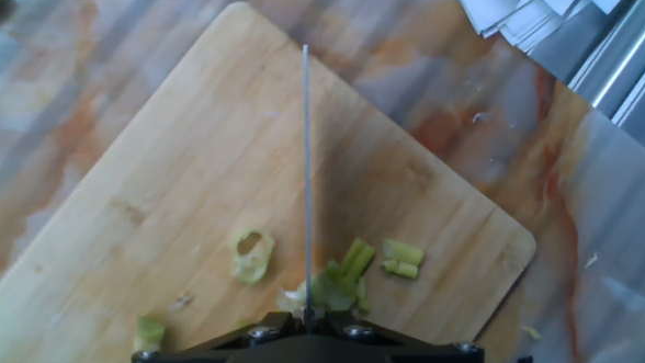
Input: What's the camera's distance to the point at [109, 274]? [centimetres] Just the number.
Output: 26.6
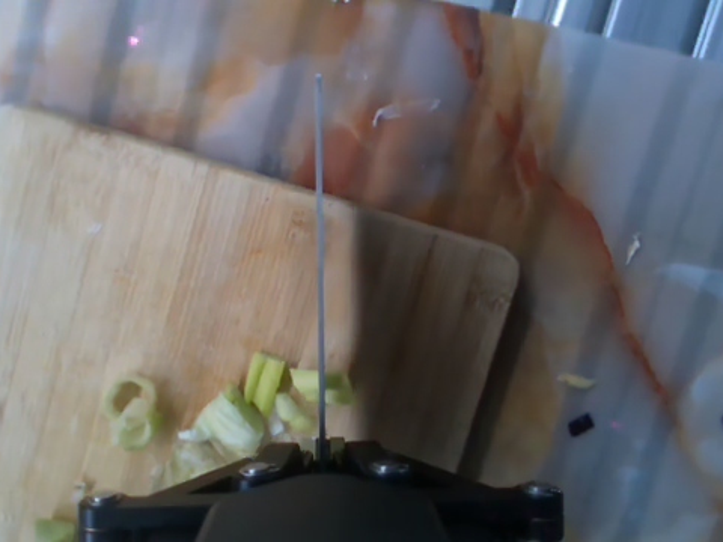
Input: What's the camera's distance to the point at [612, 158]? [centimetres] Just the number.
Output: 29.7
